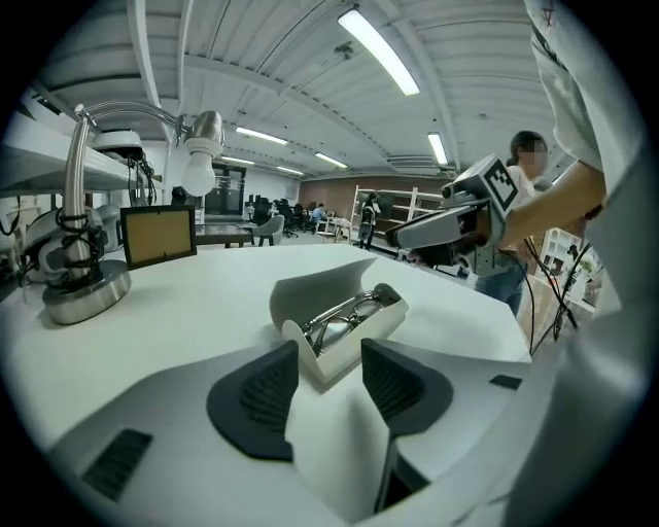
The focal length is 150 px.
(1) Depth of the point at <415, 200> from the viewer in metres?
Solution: 3.85 m.
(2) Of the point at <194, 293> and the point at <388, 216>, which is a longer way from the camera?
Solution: The point at <388, 216>.
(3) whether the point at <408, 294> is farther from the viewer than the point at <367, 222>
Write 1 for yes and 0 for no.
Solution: 0
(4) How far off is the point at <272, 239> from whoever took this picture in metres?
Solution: 1.35 m.
